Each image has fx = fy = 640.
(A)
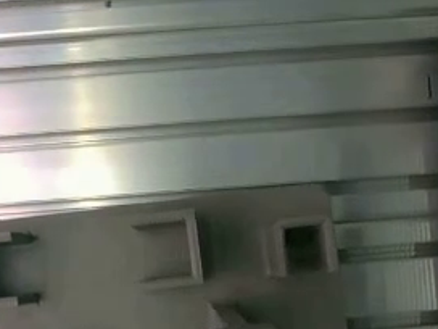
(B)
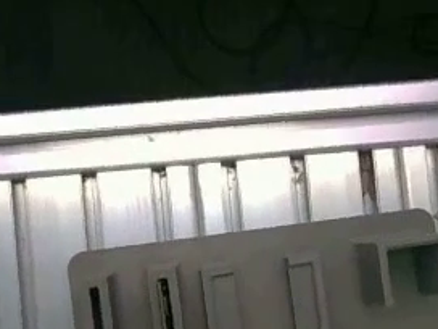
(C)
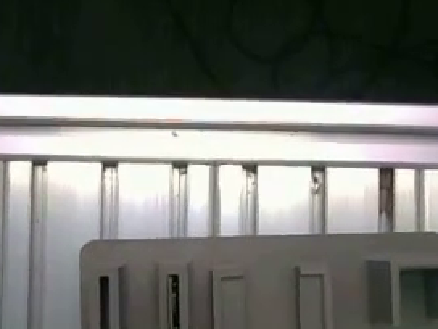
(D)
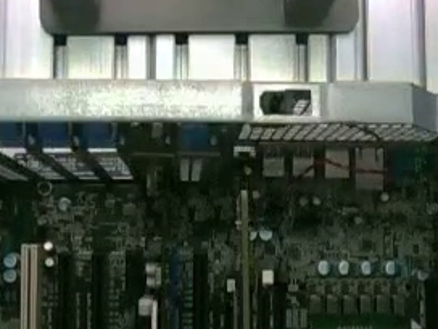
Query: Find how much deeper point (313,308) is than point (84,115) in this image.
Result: In this image, point (313,308) is behind point (84,115) by roughly 5.4 inches.
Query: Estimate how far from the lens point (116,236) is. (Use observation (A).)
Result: The estimated depth of point (116,236) from the camera is 14.0 inches.
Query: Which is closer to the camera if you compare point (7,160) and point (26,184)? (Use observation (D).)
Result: From the camera's viewpoint, the closer of point (7,160) and point (26,184) is point (7,160).
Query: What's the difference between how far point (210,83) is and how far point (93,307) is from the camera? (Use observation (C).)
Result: From the viewpoint, point (210,83) is farther than point (93,307) by approximately 35.1 inches.
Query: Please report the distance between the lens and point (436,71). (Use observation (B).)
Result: The range from the camera to point (436,71) is 49.0 inches.
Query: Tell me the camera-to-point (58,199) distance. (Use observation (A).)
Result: Relative to the camera, point (58,199) sits at a depth of 14.3 inches.
